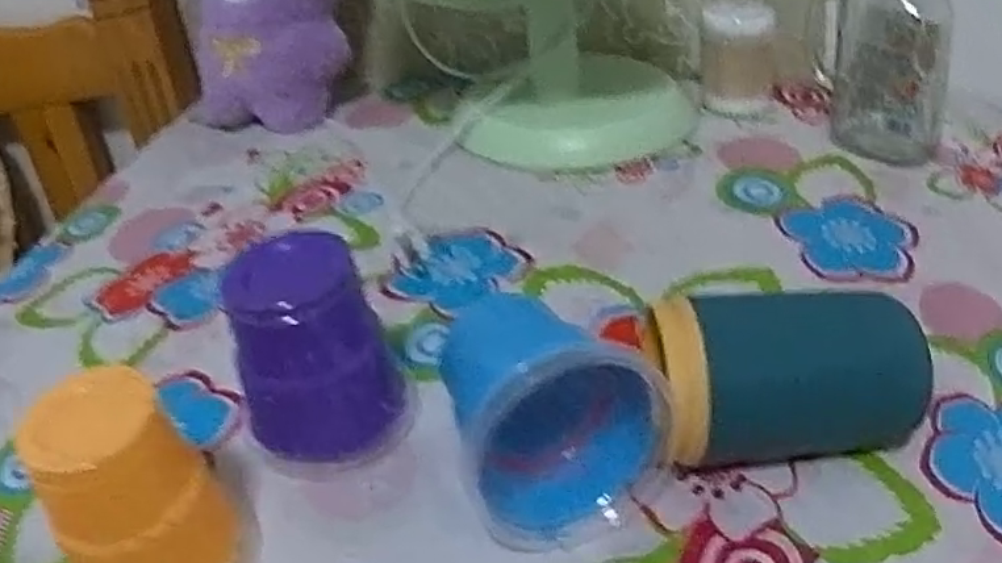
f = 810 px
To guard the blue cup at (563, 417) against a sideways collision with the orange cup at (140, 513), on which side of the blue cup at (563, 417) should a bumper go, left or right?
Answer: left
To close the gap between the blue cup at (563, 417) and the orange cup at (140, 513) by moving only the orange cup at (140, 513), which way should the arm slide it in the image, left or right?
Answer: right
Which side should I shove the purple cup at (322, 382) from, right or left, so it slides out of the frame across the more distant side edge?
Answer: left
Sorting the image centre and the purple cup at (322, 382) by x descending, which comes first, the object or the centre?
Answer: the centre
